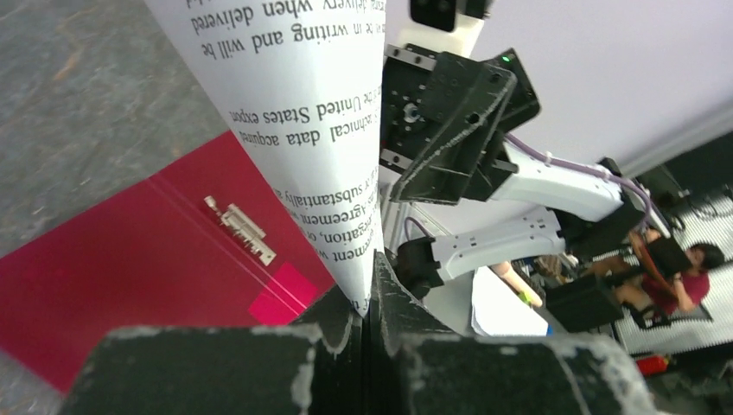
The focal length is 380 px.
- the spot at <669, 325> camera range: 309.6 centimeters
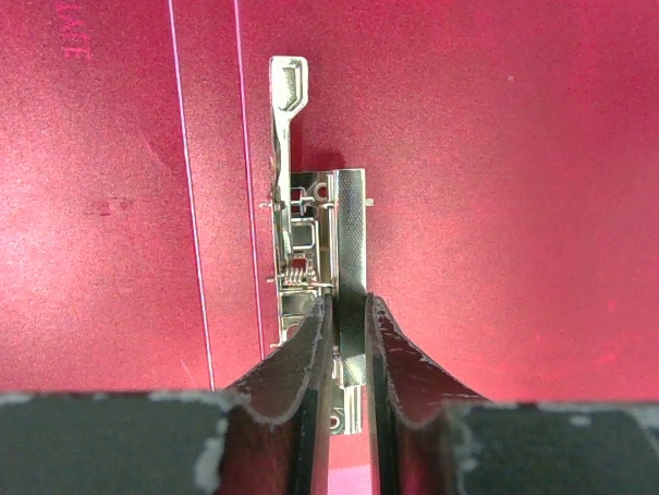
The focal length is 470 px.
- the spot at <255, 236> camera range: 15.8 centimeters
